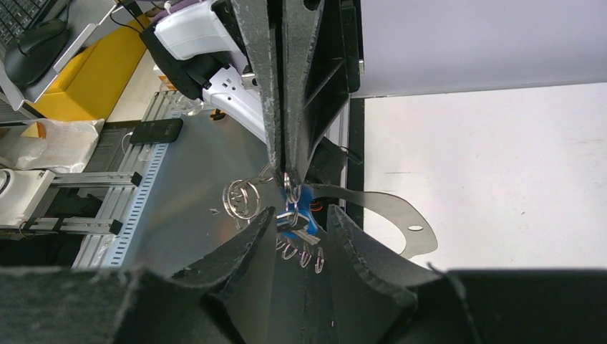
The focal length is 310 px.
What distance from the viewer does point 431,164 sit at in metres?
0.614

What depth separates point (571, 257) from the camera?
48.0cm

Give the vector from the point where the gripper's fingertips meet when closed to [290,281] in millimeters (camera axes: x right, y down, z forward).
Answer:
(-22, 173, 404)

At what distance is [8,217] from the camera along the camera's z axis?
72.0 centimetres

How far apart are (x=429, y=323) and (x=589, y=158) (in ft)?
2.363

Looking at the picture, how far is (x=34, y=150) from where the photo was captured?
2.129 m

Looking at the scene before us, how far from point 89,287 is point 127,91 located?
2670mm

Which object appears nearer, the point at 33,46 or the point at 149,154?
the point at 33,46

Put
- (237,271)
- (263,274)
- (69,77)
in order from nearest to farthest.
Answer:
(237,271) < (263,274) < (69,77)

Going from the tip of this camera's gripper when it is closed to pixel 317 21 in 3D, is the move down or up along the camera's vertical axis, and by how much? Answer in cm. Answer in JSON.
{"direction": "up", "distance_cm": 8.8}

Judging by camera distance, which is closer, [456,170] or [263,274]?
[263,274]

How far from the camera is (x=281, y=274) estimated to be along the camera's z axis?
563 mm

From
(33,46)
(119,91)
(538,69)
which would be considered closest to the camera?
(33,46)

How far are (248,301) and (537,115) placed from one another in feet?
2.451

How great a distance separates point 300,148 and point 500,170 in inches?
22.36

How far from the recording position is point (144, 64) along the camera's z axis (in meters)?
2.421

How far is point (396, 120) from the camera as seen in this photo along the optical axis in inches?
27.04

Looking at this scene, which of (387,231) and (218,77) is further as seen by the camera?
(387,231)

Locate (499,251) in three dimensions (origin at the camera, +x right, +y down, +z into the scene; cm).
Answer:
(32.3, 12.7, 50.7)

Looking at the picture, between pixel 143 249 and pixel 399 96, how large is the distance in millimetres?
667

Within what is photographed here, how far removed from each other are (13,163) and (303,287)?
255.5 centimetres

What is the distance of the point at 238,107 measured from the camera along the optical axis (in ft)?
1.595

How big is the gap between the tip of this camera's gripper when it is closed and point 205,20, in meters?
0.274

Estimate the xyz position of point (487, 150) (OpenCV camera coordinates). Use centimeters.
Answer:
(36.0, -4.7, 60.3)

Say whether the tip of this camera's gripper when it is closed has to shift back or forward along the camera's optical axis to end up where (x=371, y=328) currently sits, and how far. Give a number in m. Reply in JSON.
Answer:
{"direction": "back", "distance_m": 0.092}

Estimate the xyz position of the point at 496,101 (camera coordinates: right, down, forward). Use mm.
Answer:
(413, -157, 658)

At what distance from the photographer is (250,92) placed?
49.2 cm
